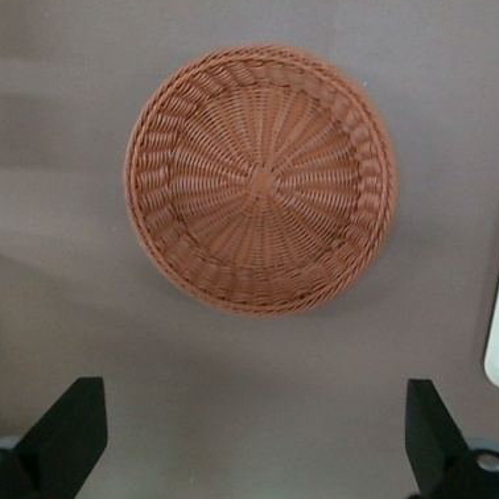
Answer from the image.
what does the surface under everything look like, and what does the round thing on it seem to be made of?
smooth plain grey surface, and wicker or a woven wicker-like material

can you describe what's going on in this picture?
a round, brown woven basket sits empty on a plain grey surface, seen from above. two black gripper fingers poke in at the bottom corners, and part of a white object with a rounded corner shows at the right edge.

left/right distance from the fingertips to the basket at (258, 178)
left by 31 mm

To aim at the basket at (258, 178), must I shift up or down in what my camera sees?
up

